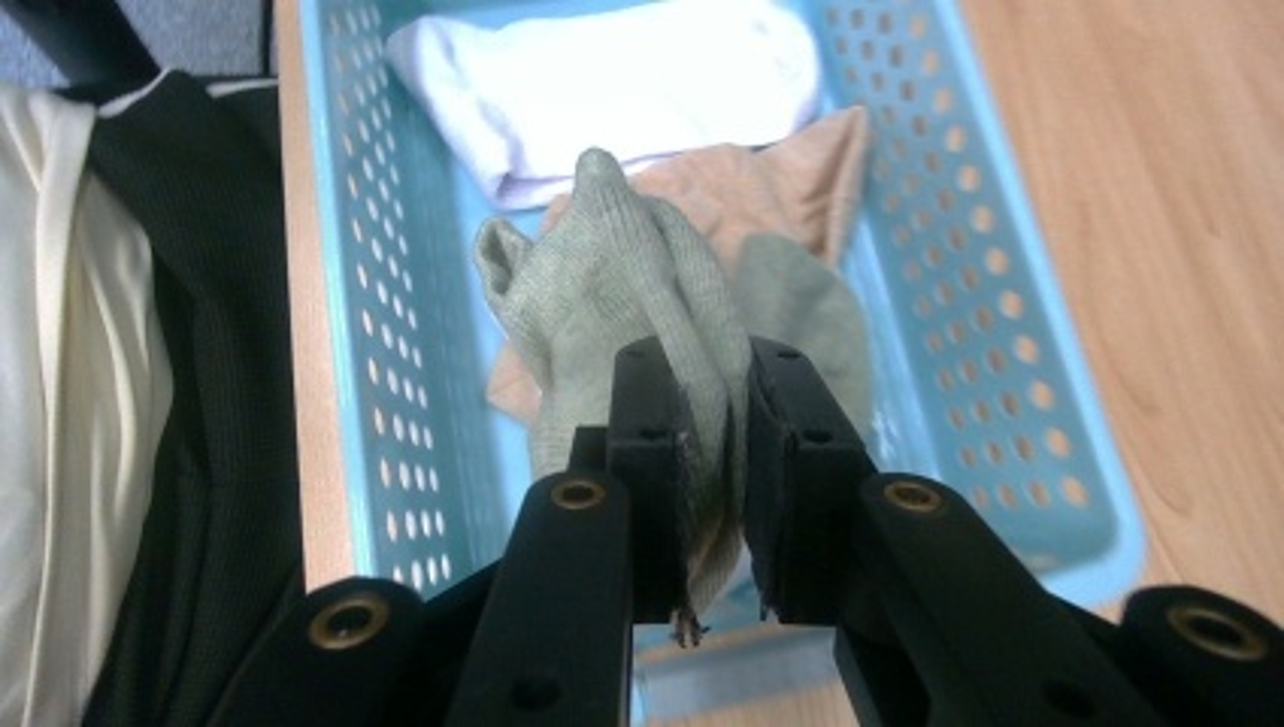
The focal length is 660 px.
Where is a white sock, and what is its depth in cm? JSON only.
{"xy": [607, 77], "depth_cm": 28.1}
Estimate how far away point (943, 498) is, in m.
0.07
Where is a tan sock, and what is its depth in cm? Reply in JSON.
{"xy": [788, 189], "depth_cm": 27.4}
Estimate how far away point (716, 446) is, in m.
0.09
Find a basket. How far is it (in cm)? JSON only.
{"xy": [355, 349], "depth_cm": 18.2}
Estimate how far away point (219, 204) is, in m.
0.28
